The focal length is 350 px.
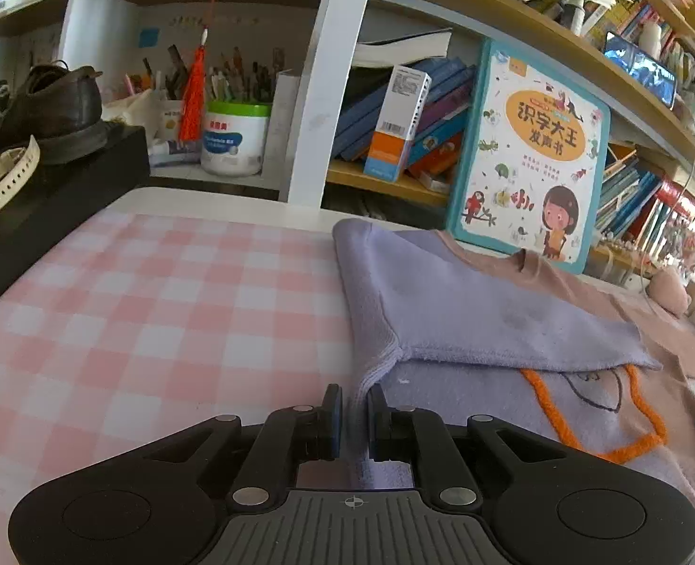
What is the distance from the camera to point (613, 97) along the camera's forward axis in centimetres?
42.9

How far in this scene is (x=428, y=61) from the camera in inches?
15.88

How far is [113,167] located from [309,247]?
240 mm

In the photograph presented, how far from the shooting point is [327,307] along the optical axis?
23.7cm

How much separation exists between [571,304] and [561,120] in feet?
0.904

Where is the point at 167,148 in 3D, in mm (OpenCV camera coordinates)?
(-262, -199, 442)

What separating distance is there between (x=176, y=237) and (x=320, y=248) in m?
0.126

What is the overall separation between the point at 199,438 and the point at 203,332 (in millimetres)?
117

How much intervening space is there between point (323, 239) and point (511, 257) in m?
0.226

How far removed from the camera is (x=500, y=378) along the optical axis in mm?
199

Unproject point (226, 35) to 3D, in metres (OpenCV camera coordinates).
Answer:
(-0.227, -0.466, 0.516)

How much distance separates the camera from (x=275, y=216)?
0.357 m

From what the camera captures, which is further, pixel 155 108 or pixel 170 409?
pixel 155 108

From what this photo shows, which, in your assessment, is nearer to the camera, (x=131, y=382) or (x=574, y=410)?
(x=131, y=382)

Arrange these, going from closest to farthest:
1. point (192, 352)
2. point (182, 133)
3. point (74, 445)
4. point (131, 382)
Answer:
point (74, 445) < point (131, 382) < point (192, 352) < point (182, 133)

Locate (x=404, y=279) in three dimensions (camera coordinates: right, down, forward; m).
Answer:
(0.043, -0.003, 0.264)

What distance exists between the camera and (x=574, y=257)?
442mm

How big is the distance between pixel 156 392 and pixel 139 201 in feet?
0.876

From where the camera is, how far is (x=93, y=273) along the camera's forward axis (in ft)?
0.678

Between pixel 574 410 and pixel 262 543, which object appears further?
pixel 574 410

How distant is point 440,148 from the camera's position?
1.495 ft

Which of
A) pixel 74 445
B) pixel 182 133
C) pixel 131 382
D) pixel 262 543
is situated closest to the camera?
pixel 262 543

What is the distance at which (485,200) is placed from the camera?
16.06 inches
